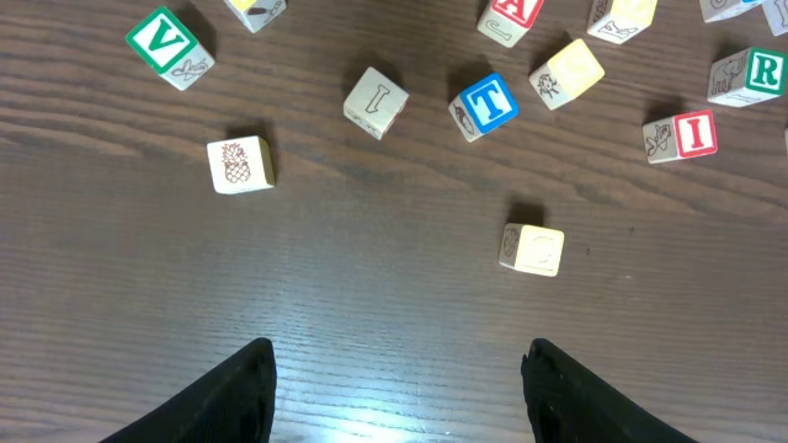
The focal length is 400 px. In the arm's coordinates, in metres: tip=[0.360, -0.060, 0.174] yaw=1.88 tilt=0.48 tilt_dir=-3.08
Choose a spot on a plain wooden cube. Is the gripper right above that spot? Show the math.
Plain wooden cube: at (239, 155)
Where the gripper would land: (360, 273)
Offset right in the image ≈ -0.074 m
Offset up in the image ≈ 0.073 m
Image right, in the arm's axes = (cos(yaw), sin(yaw)) = (cos(1.88), sin(1.88)) = (-0.304, 0.953)
Image up, in the arm's axes = (-sin(yaw), cos(yaw)) = (-0.953, -0.304)
Move = offset right × image right + offset up × image up = -0.074 × (-0.304, 0.953) + 0.073 × (-0.953, -0.304) = (-0.047, -0.093) m
New position = tip + move = (0.360, -0.060) + (-0.047, -0.093) = (0.313, -0.153) m
Length of the move = √((-0.047)² + (-0.093)²) = 0.104 m
Lined up (within 0.02 m)? 0.104 ≥ 0.02, so no
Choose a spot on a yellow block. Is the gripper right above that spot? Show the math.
Yellow block: at (575, 68)
Where the gripper would land: (360, 273)
Offset right in the image ≈ 0.136 m
Offset up in the image ≈ 0.136 m
Image right, in the arm's axes = (cos(yaw), sin(yaw)) = (cos(1.88), sin(1.88)) = (-0.304, 0.953)
Image up, in the arm's axes = (-sin(yaw), cos(yaw)) = (-0.953, -0.304)
Move = offset right × image right + offset up × image up = 0.136 × (-0.304, 0.953) + 0.136 × (-0.953, -0.304) = (-0.171, 0.088) m
New position = tip + move = (0.360, -0.060) + (-0.171, 0.088) = (0.189, 0.028) m
Length of the move = √((-0.171)² + 0.088²) = 0.192 m
Lined up (within 0.02 m)? 0.192 ≥ 0.02, so no
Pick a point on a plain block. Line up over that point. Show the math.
Plain block: at (376, 100)
Where the gripper would land: (360, 273)
Offset right in the image ≈ 0.007 m
Offset up in the image ≈ 0.109 m
Image right, in the arm's axes = (cos(yaw), sin(yaw)) = (cos(1.88), sin(1.88)) = (-0.304, 0.953)
Image up, in the arm's axes = (-sin(yaw), cos(yaw)) = (-0.953, -0.304)
Move = offset right × image right + offset up × image up = 0.007 × (-0.304, 0.953) + 0.109 × (-0.953, -0.304) = (-0.106, -0.026) m
New position = tip + move = (0.360, -0.060) + (-0.106, -0.026) = (0.254, -0.086) m
Length of the move = √((-0.106)² + (-0.026)²) = 0.109 m
Lined up before moving (within 0.02 m)? 0.109 ≥ 0.02, so no
